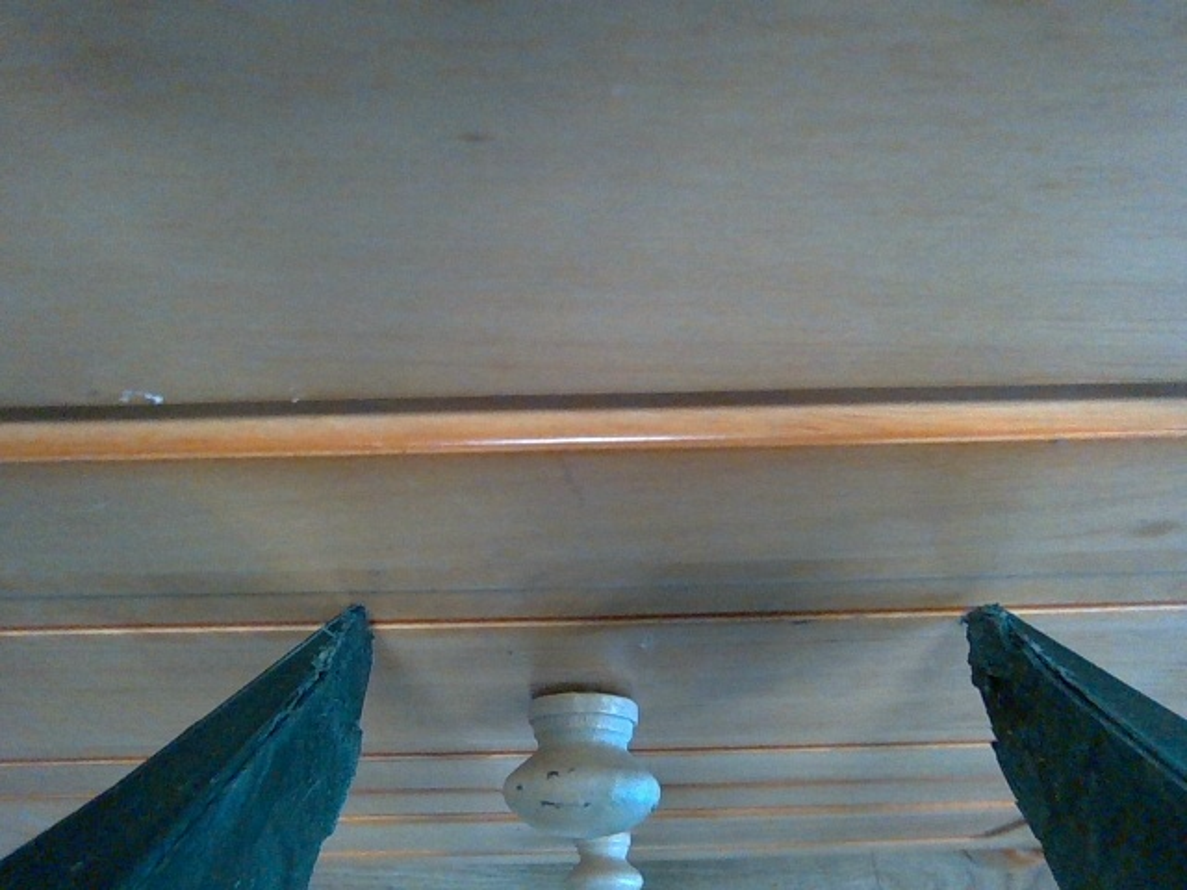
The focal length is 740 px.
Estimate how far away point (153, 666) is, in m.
0.109
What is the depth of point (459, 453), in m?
0.070
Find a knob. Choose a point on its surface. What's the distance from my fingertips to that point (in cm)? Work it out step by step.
Where the fingertips would meet: pixel (653, 620), depth ≈ 10.0 cm
Knob: pixel (581, 781), depth ≈ 11.1 cm
Forward = object depth - fingertip depth = 11.1 - 10.0 = 1.1 cm
Right of the fingertips ≈ -1.0 cm
Down from the fingertips ≈ 2.7 cm
Distance = sqrt(forward^2 + right^2 + down^2) = sqrt(1.1^2 + (-1.0)^2 + 2.7^2) = 3.1 cm
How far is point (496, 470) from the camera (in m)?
0.071
